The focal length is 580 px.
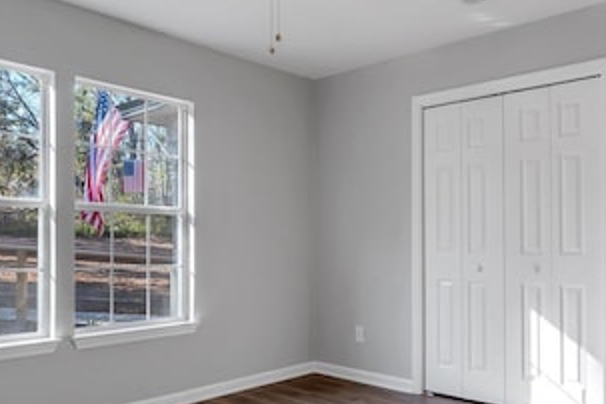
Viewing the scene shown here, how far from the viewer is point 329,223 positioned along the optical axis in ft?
16.7

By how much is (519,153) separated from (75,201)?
287 cm

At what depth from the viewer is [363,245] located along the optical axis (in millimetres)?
4788

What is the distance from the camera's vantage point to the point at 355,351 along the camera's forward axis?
4793mm

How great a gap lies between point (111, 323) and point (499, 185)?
276cm

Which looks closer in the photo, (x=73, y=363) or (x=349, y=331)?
(x=73, y=363)

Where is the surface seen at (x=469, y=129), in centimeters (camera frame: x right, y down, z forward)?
(121, -52, 413)

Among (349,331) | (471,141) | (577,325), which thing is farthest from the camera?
(349,331)

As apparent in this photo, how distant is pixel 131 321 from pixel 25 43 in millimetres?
1825

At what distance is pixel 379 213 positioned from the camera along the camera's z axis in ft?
15.4

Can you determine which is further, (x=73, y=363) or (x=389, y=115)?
(x=389, y=115)

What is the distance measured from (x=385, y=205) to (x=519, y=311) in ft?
4.47

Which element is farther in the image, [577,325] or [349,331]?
[349,331]

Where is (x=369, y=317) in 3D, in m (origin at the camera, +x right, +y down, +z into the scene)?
(0.56, 0.95, 4.71)

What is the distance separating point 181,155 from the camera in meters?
4.38

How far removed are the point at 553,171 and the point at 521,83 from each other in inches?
24.8

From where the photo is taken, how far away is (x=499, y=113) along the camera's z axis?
396cm

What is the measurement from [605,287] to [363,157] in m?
2.17

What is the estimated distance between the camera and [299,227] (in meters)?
5.10

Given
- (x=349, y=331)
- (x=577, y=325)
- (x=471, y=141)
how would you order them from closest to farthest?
(x=577, y=325), (x=471, y=141), (x=349, y=331)

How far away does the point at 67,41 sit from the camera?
148 inches

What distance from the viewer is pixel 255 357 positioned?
4671 millimetres

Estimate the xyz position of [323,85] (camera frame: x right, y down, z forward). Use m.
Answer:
(0.20, -1.02, 5.20)
